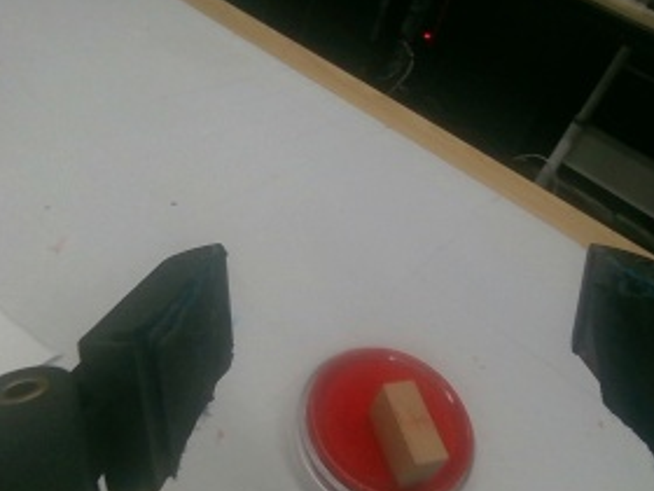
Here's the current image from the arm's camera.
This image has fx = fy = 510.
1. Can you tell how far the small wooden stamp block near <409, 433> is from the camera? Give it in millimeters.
193 mm
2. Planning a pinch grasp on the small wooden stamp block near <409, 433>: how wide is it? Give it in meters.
0.023 m
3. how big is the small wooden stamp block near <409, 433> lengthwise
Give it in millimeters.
40 mm
